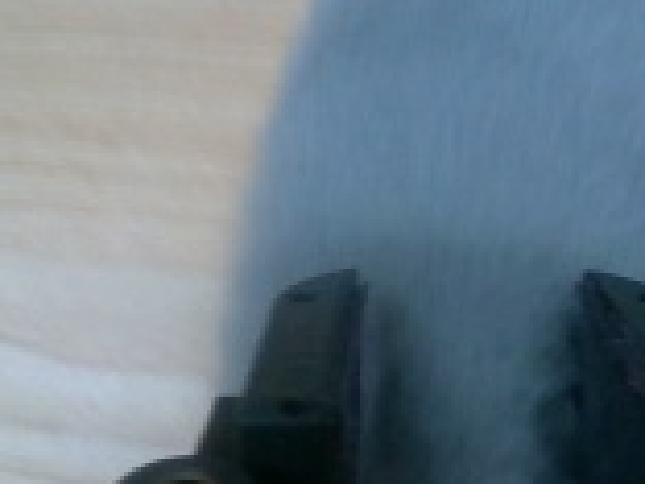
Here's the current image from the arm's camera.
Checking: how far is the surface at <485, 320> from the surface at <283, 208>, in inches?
~1.9 in
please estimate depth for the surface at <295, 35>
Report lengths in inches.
The depth is 7.3 in.
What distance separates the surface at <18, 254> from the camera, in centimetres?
16.1 cm from the camera.
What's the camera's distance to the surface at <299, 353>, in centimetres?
8.4 cm or so.
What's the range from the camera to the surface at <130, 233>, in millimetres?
161 mm, roughly.
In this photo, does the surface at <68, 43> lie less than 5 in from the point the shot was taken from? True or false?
false
